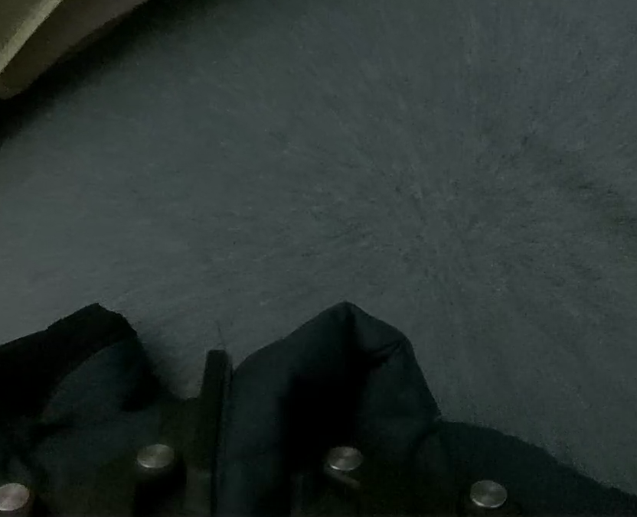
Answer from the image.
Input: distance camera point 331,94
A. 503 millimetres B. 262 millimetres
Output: B. 262 millimetres
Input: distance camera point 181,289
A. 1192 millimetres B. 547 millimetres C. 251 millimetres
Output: C. 251 millimetres
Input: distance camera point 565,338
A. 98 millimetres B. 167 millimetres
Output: B. 167 millimetres
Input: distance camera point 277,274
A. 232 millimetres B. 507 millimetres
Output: A. 232 millimetres
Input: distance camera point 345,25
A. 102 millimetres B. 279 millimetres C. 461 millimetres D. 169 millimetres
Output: B. 279 millimetres
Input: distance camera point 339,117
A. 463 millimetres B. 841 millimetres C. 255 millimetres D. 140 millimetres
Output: C. 255 millimetres
